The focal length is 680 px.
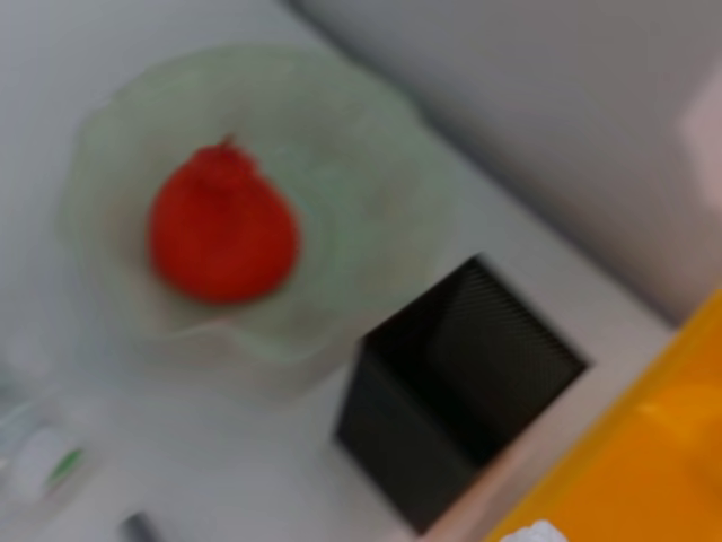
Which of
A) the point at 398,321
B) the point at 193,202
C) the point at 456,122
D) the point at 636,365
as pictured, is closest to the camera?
the point at 398,321

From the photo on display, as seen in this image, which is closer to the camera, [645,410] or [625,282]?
[645,410]

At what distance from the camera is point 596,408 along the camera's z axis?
40.5cm

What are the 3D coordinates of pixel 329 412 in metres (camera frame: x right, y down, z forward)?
(-0.021, 0.078, 0.378)

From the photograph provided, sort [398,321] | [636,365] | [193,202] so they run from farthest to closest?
[636,365] > [193,202] > [398,321]

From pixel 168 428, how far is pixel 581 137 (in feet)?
0.973

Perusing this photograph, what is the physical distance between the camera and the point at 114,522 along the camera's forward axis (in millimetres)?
333

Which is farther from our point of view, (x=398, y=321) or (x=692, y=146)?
(x=692, y=146)

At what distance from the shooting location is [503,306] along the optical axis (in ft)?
0.996

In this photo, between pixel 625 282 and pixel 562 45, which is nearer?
pixel 562 45

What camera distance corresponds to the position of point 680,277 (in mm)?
435

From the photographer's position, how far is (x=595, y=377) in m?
0.416

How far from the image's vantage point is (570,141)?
0.435 metres

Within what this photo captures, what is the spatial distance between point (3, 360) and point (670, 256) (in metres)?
0.394

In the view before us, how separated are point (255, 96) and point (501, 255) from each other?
0.634ft

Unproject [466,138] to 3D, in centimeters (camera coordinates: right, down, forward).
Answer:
(7.1, -9.8, 49.8)

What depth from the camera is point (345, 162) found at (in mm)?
448

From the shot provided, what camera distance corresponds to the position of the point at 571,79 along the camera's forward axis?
1.336 feet

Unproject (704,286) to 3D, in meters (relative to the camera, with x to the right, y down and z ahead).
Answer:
(0.208, 0.009, 0.427)

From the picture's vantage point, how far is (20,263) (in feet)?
1.326

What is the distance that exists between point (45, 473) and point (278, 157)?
0.773 feet

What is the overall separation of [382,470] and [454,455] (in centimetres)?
7.5
